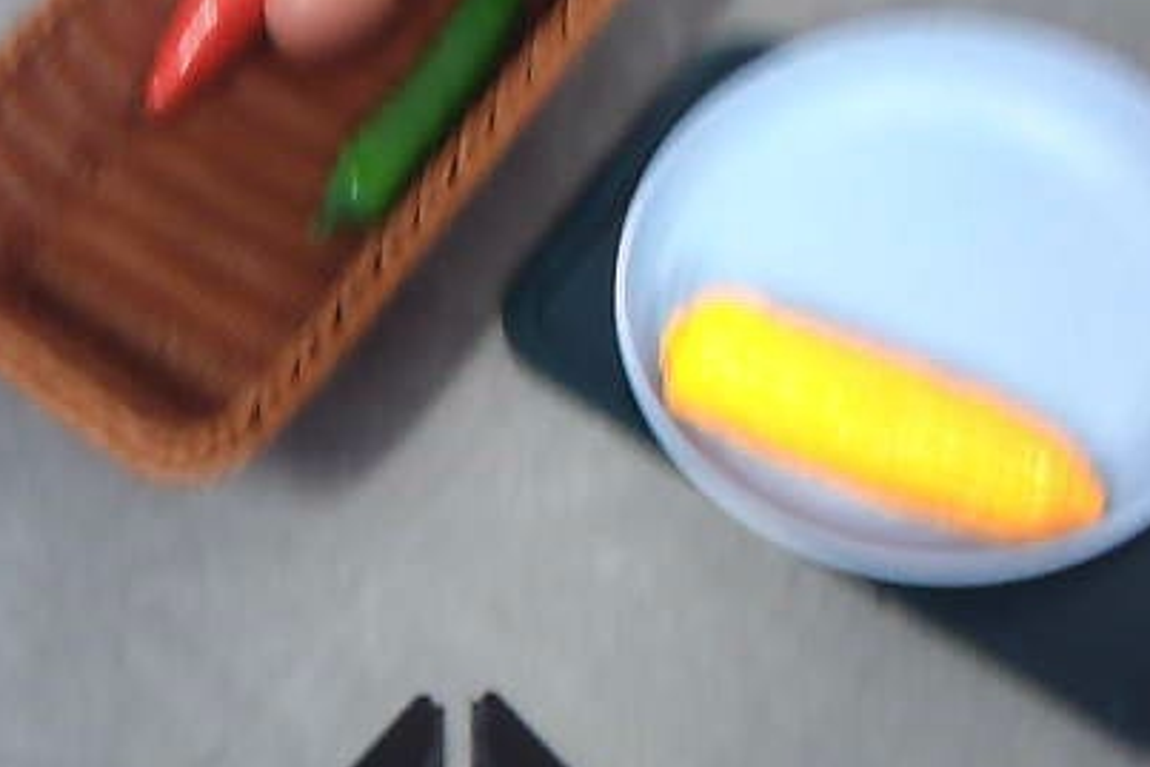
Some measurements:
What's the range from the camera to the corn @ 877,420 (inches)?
Roughly 15in
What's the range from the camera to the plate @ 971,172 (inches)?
Roughly 18in
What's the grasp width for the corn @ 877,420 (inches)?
Roughly 2in
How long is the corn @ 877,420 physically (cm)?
Roughly 14cm
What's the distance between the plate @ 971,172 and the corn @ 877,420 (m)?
Roughly 0.13m
